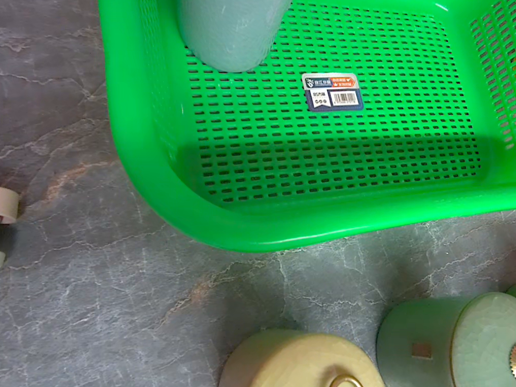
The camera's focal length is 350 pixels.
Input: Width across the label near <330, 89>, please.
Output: A grasp on the label near <330, 89> requires a jaw opening of about 1.3 inches.
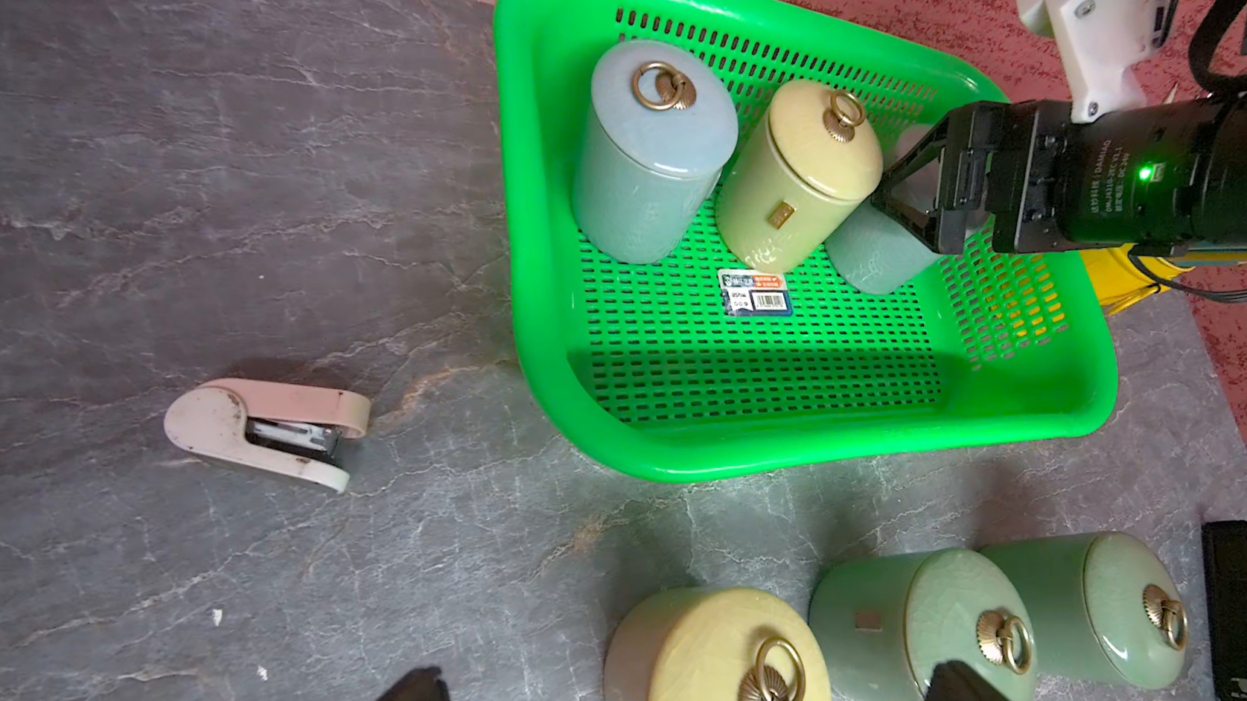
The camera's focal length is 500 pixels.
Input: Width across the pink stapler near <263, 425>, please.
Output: A grasp on the pink stapler near <263, 425> requires a jaw opening of about 1.4 inches.
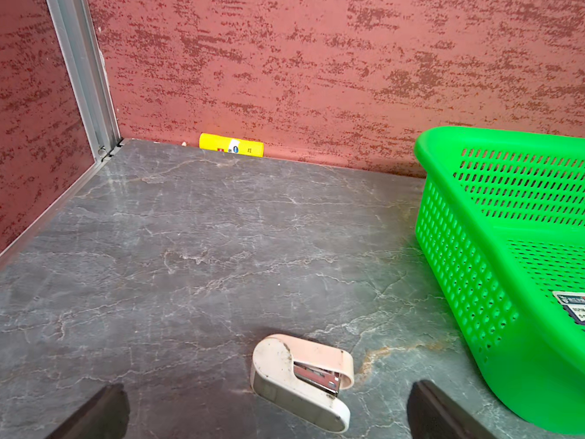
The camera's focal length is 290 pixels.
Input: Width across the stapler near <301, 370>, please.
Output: A grasp on the stapler near <301, 370> requires a jaw opening of about 2.2 inches.
